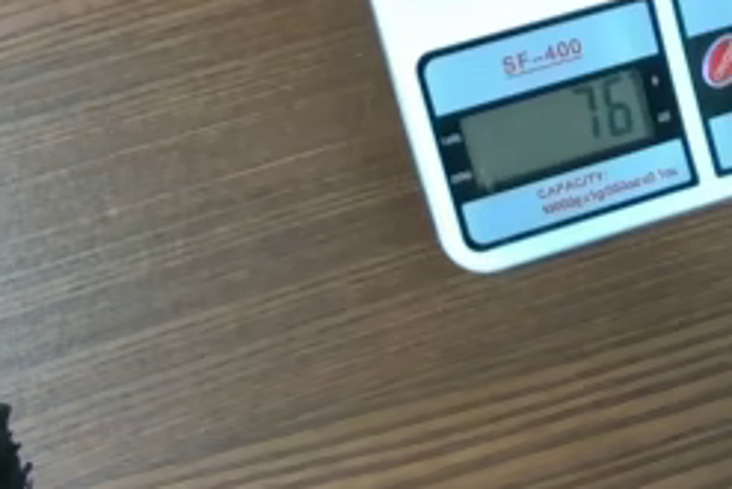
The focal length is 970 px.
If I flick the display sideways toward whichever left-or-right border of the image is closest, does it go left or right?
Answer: right
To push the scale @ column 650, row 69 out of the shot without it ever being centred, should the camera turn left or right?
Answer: left
